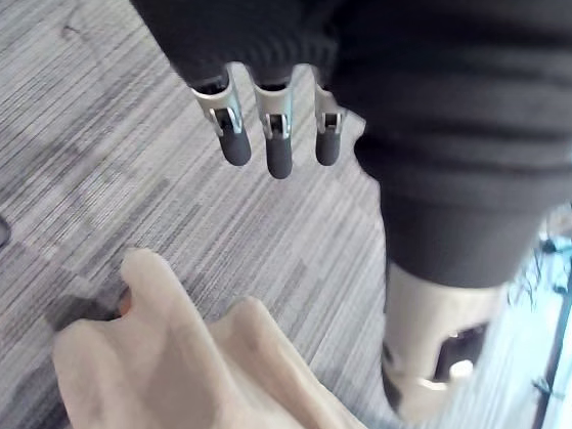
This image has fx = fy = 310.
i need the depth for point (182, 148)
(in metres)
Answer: 0.592
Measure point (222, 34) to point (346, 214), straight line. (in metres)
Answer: 0.744
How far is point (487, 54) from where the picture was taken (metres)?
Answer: 0.045
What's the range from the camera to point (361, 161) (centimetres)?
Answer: 7.1
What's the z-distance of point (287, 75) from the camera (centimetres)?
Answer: 11.5
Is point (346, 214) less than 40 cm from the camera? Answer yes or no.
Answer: no
